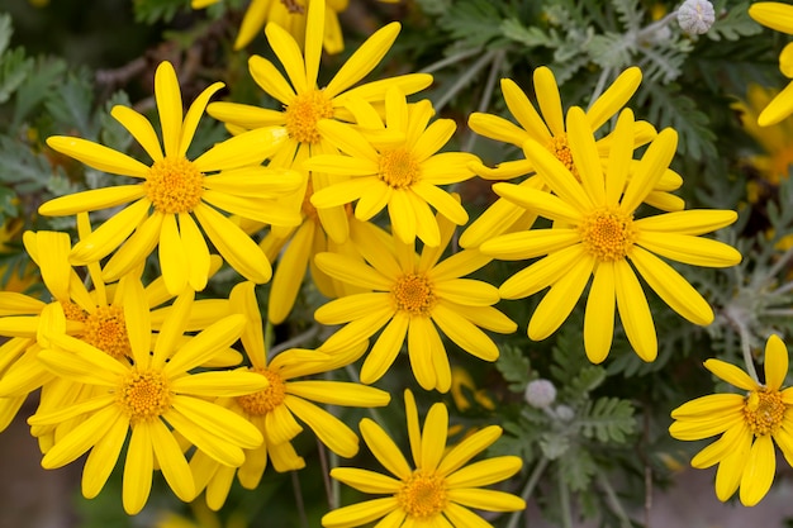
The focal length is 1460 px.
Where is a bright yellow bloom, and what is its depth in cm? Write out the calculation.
Position in the image: (607, 239)
Opposite edges: (533, 141), (655, 356)
Apparent span = √((655 - 533)² + (356 - 141)²) = 247 px
True span ≈ 5.4 cm
Distance from the camera = focal length · true span / apparent span = 1460 · 5.4 / 247 = 31.9 cm
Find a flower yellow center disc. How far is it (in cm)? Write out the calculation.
Position in the image: (608, 233)
Opposite edges: (579, 231), (635, 236)
Apparent span = √((635 - 579)² + (236 - 231)²) = 56 px
True span ≈ 1.2 cm
Distance from the camera = focal length · true span / apparent span = 1460 · 1.2 / 56 = 31.3 cm
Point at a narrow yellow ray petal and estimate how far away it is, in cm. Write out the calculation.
Position in the image: (91, 200)
Opposite edges: (38, 210), (143, 190)
Apparent span = √((143 - 38)² + (210 - 190)²) = 107 px
True span ≈ 2.3 cm
Distance from the camera = focal length · true span / apparent span = 1460 · 2.3 / 107 = 31.4 cm
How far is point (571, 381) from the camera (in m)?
0.380
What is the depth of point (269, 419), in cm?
34.4
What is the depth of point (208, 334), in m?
0.324
